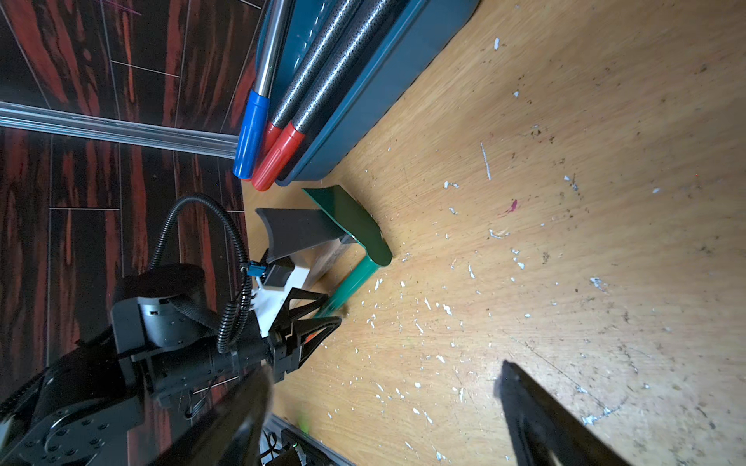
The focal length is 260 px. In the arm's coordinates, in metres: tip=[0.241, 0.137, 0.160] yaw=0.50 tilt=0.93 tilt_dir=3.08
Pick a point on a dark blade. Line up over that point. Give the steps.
Dark blade: at (298, 233)
Where the gripper would land: (533, 301)
Offset right in the picture ≈ -0.203 m
Offset up in the picture ≈ 0.043 m
Picture right, in the arm's axes = (cos(yaw), sin(yaw)) = (cos(0.50), sin(0.50)) = (0.878, 0.479)
Picture up, in the arm's axes = (-sin(yaw), cos(yaw)) = (-0.479, 0.878)
Move = offset right × picture right + offset up × picture up = -0.203 × (0.878, 0.479) + 0.043 × (-0.479, 0.878) = (-0.199, -0.059) m
Target = tip + move = (0.241, 0.137) + (-0.199, -0.059) = (0.042, 0.078) m
Length of the move = √((-0.199)² + (-0.059)²) = 0.208 m
Lined up to begin with (within 0.02 m)? 0.208 ≥ 0.02, so no
